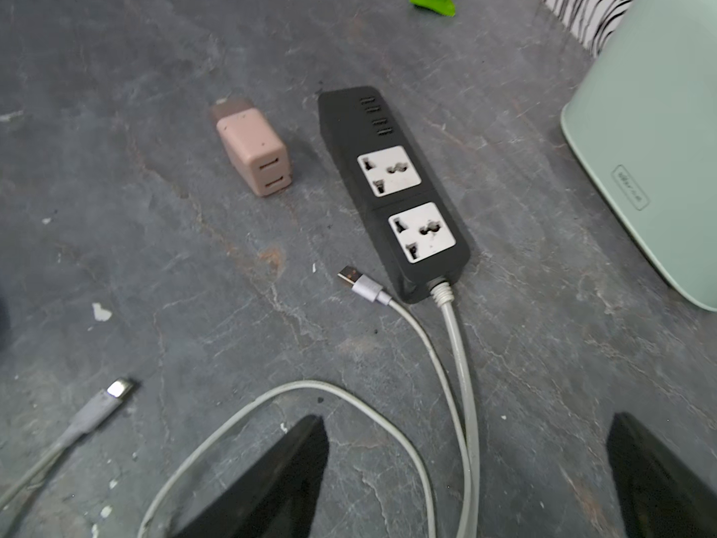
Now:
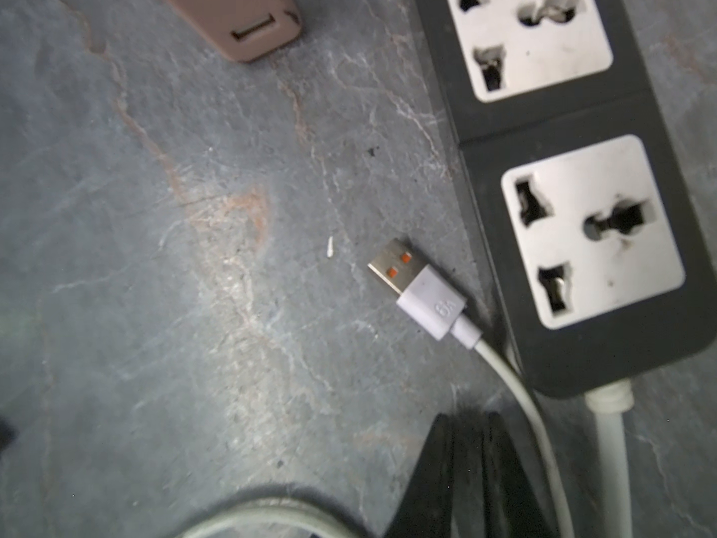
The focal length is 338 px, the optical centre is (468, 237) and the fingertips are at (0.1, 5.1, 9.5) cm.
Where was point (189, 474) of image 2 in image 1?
[249, 382]
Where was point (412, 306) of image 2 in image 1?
[359, 288]
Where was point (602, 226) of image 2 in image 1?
[426, 230]
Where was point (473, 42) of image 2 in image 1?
[372, 179]
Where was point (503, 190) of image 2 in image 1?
[389, 223]
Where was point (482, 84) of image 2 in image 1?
[377, 191]
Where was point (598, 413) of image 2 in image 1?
[442, 306]
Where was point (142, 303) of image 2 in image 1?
[215, 306]
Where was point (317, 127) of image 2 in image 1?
[302, 219]
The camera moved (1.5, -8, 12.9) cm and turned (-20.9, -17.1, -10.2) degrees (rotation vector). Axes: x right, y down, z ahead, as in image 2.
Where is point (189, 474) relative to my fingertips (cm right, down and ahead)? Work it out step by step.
In image 1: (249, 382)
Lens distortion: small
Corrected for the turn = (249, 382) rotated by (20.9, 17.1, 10.2) degrees = (373, 216)
Disparity in y = 216 - 474 = -258 px
Pixels from centre = 216 - 237 = -21 px
Depth = (focal length * move down - pixels from centre * move ahead) / disparity = (338 * (-8) - (-21) * 12.9) / (-258) = (-2704 - (-270.9)) / (-258) = -2433.1 / (-258) = 9.4 cm
Right of the camera ≈ -7.8 cm
Down from the camera ≈ 6.2 cm
Offset = (right, down, depth) - fingertips = (-7.8, 6.2, 9.4) - (0.1, 5.1, 9.5) = (-7.9, 1.1, -0.1) cm
Between the fingers? no
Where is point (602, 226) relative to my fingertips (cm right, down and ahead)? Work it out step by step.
In image 1: (426, 230)
Lens distortion: small
Corrected for the turn = (426, 230) rotated by (20.9, 17.1, 10.2) degrees = (543, 100)
Disparity in y = 100 - 226 = -126 px
Pixels from centre = 100 - 237 = -137 px
Depth = (focal length * move down - pixels from centre * move ahead) / disparity = (338 * (-8) - (-137) * 12.9) / (-126) = (-2704 - (-1767.3)) / (-126) = -936.7 / (-126) = 7.4 cm
Right of the camera = (x - centre x) * depth / focal length = (602 - 468) * 7.4 / 338 = 2.9 cm
Down from the camera = (y - centre y) * depth / focal length = (226 - 237) * 7.4 / 338 = -0.2 cm
Offset = (right, down, depth) - fingertips = (2.9, -0.2, 7.4) - (0.1, 5.1, 9.5) = (2.8, -5.3, -2.1) cm
Between the fingers? no
